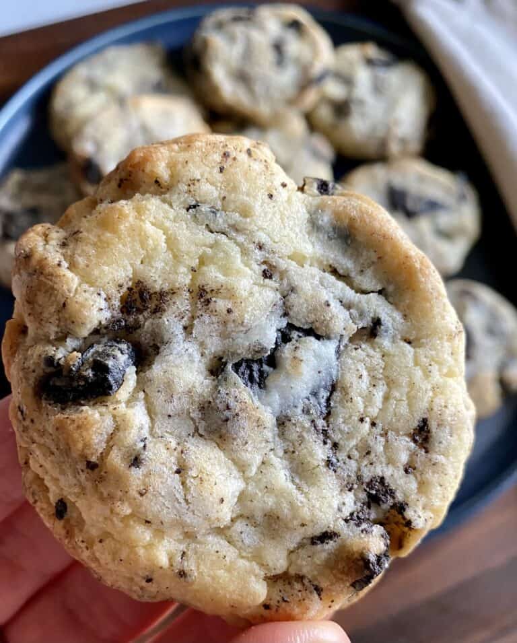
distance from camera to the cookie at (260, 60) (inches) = 19.6
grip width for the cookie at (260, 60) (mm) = 73
